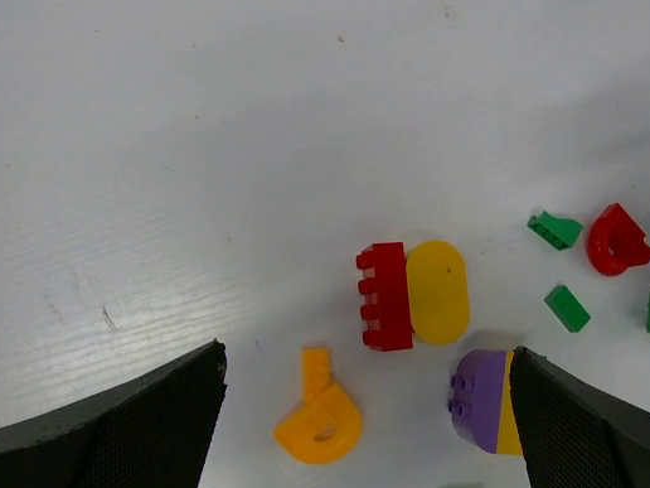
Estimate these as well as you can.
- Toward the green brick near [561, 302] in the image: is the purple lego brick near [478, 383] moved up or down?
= up
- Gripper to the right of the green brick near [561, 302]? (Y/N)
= N
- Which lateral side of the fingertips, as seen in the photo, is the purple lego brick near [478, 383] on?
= right
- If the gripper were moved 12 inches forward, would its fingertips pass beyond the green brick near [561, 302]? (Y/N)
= Y
